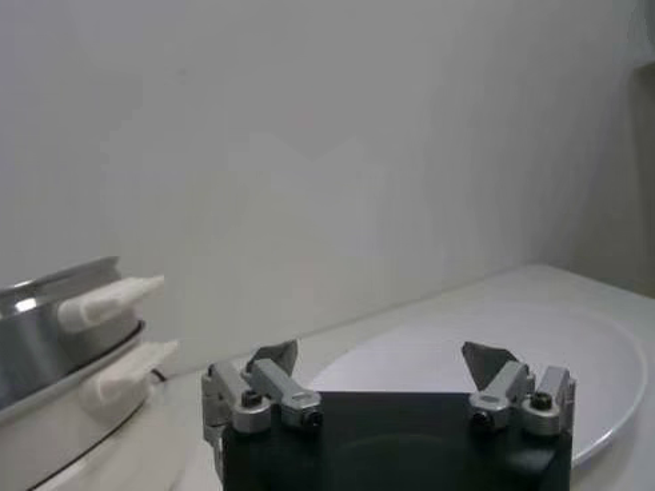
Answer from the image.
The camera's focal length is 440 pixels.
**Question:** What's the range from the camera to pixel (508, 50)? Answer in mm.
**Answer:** 689 millimetres

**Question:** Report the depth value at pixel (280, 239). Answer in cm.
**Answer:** 72 centimetres

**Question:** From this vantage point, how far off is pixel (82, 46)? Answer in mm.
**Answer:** 693 millimetres

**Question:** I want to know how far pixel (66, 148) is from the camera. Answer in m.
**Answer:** 0.71 metres

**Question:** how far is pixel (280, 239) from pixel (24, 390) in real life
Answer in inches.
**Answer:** 18 inches

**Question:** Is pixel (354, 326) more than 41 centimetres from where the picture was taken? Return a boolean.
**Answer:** true

